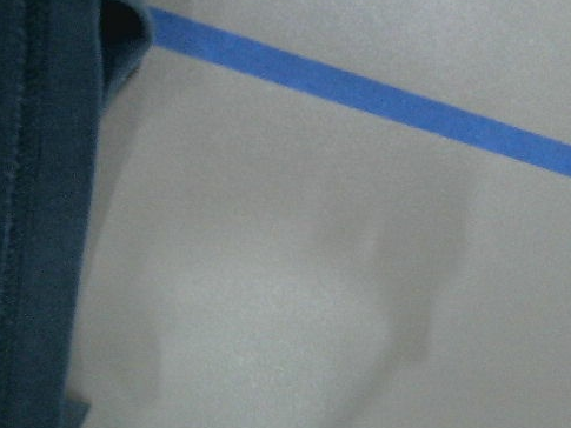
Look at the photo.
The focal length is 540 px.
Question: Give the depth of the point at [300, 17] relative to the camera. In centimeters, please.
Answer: 15.9 cm.

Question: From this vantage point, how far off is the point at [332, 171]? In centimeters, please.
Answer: 16.9 cm.

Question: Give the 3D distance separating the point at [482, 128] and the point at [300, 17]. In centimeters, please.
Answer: 6.8 cm.

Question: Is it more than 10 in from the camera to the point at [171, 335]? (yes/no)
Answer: No.

